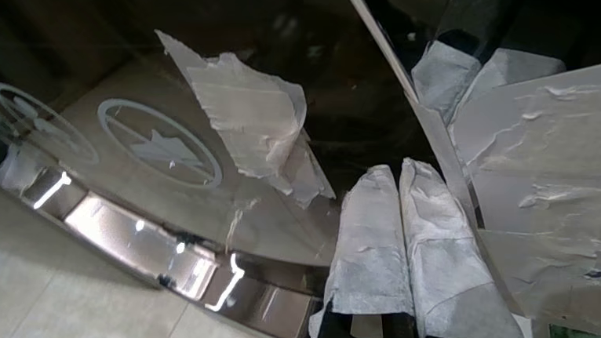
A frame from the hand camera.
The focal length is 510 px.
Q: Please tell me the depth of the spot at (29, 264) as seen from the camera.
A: ~1105 mm
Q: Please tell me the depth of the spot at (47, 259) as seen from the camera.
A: ~995 mm
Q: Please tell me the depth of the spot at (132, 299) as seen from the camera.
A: ~927 mm
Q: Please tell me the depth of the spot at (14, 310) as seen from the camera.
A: ~1037 mm
